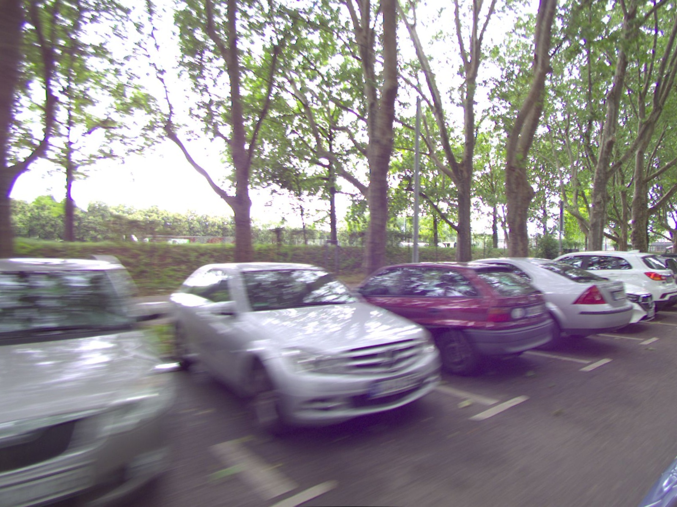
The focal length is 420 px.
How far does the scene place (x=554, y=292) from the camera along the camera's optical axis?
6.51 meters

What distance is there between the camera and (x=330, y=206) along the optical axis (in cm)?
3297

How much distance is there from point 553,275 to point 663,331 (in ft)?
10.8

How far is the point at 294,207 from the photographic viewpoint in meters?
27.4

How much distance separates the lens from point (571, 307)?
248 inches

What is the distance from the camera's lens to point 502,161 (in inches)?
579

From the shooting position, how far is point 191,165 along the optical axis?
1624cm

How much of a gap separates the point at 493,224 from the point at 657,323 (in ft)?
117

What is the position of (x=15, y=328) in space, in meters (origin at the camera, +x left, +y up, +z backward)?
(2.78, -0.62, -3.72)

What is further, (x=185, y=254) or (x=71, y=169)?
(x=71, y=169)

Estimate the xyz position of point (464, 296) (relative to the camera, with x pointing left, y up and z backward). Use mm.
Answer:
(-1590, -518, -5234)

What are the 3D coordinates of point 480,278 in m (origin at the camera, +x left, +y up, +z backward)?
(-1.79, -0.30, -5.22)

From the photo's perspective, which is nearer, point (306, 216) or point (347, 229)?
point (347, 229)

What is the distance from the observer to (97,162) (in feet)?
70.4

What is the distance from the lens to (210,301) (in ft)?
16.3

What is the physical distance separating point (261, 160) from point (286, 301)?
20630 millimetres

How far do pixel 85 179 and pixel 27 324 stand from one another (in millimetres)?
21737

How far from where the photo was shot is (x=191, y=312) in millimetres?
5288

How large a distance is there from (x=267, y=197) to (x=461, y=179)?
40.5ft

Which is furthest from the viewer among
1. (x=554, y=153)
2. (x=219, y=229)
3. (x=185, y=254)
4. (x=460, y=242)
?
(x=554, y=153)

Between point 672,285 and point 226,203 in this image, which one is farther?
point 226,203

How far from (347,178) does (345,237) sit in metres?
2.89

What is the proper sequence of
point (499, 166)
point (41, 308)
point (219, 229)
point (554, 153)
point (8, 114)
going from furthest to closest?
1. point (554, 153)
2. point (219, 229)
3. point (499, 166)
4. point (8, 114)
5. point (41, 308)
